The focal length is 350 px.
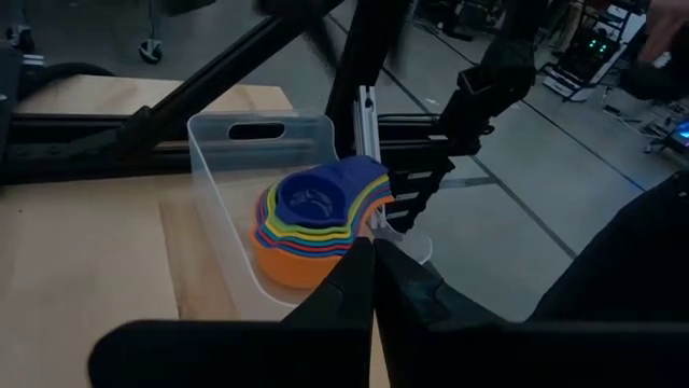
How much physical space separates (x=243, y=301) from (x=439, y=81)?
3.565m

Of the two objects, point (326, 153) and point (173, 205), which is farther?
point (326, 153)

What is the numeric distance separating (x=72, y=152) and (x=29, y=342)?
159 millimetres

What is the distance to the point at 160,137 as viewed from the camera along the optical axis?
31.9cm

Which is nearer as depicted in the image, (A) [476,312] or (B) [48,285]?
(A) [476,312]

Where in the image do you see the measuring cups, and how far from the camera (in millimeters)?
(313, 217), 253 millimeters

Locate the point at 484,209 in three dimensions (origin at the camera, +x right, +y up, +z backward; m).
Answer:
(0.821, -0.072, -2.071)

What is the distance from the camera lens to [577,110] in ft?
13.666

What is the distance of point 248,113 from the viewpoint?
335 mm

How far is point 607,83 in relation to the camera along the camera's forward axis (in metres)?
4.475

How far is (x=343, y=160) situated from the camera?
311 millimetres

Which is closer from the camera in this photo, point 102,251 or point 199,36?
point 102,251

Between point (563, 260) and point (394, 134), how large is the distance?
1.897 meters

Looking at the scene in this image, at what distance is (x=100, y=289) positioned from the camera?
0.243m

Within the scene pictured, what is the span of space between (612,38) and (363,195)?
534.4cm

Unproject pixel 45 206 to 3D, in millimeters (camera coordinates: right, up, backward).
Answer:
(-240, -7, -275)

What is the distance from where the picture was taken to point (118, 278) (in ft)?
0.828

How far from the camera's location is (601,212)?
2.507 meters
